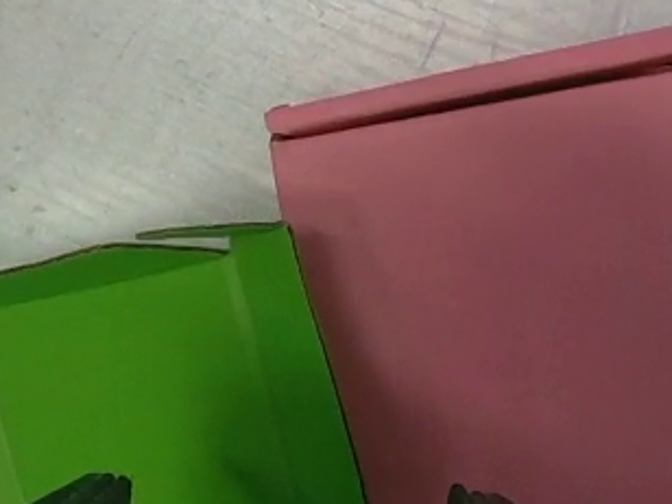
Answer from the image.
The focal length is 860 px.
When you look at this picture and think about how far things are from the camera, which would you say is nearer, the surface at x=22, y=7 or the surface at x=465, y=121? Answer: That would be the surface at x=465, y=121.
What's the camera depth reading for the surface at x=664, y=247? Report lengths in cm. Answer: That's 15.2 cm.
How far off is the surface at x=358, y=321 from whoever took this picture? Report lengths in cm. Answer: Close to 16.4 cm.
In three-dimensional space, how far apart are the surface at x=358, y=321 and the surface at x=22, y=7? Report lengths in cm. Answer: I get 10.2 cm.
Roughly how far is the surface at x=465, y=121 from the surface at x=374, y=463 in the actual scene? Report lengths in cm. Answer: 6.8 cm
camera to the surface at x=446, y=241 longer than camera to the surface at x=221, y=90? Answer: No.
Calculate the distance from the surface at x=221, y=90 to the surface at x=664, y=247. Report lengths in cm. Answer: It's about 9.3 cm.
